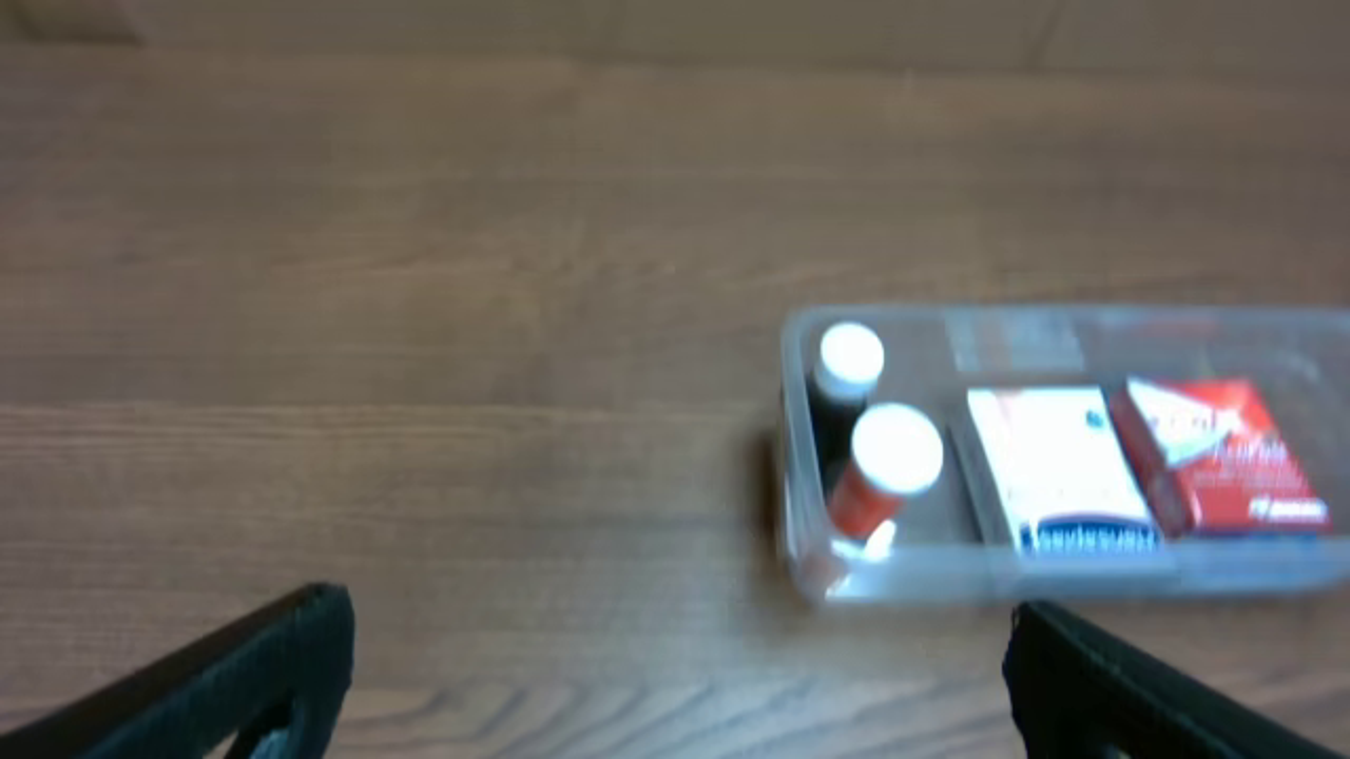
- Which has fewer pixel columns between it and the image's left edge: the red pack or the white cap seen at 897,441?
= the white cap
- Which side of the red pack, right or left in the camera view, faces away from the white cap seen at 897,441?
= right
